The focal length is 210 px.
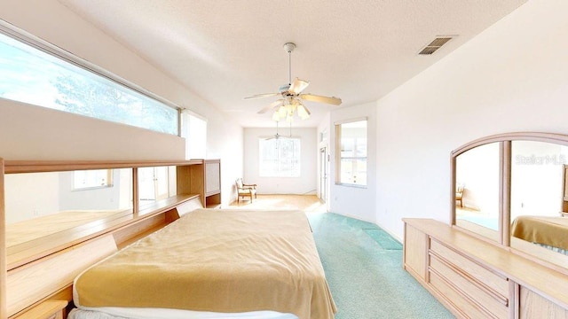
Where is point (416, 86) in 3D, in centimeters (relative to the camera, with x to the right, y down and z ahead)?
(201, -111, 318)

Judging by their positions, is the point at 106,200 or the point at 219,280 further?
the point at 106,200

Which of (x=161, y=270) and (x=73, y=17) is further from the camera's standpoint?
(x=73, y=17)

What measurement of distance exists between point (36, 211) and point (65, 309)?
2.31ft

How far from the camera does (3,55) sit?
1414 mm

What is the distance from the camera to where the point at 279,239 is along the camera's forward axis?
2031 millimetres

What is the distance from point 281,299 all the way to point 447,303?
1691mm

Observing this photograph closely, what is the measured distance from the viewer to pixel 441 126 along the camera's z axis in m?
2.66

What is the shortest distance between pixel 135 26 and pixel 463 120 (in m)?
3.52

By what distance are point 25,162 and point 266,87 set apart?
9.67ft

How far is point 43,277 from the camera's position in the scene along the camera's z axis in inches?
52.4

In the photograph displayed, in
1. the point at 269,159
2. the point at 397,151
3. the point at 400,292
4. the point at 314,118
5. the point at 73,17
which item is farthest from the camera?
the point at 269,159

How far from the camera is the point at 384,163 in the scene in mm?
4242

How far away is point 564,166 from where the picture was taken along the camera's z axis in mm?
1464

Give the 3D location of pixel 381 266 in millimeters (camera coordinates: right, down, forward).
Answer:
(1277, 1405, 2758)

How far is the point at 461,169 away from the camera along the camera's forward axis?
7.69ft

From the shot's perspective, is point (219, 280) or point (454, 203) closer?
point (219, 280)

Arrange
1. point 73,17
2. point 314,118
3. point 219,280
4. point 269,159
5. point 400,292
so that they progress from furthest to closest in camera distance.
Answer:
point 269,159 → point 314,118 → point 400,292 → point 73,17 → point 219,280

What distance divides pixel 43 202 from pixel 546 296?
3295mm

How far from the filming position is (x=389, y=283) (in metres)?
2.38

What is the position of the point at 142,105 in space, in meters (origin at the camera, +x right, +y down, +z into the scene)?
(-1.92, -0.74, 2.85)

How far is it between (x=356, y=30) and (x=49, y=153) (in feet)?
9.02

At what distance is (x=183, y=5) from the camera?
1.70 meters
